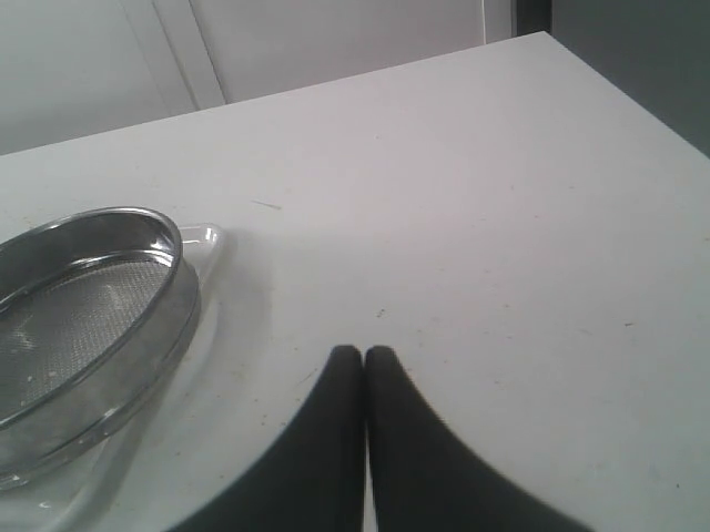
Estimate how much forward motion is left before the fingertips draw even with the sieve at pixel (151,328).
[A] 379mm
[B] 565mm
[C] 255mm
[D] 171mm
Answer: [D]
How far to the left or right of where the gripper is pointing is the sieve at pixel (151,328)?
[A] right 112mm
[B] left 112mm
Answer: [B]
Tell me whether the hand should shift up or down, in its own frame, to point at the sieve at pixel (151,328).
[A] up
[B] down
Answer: [B]
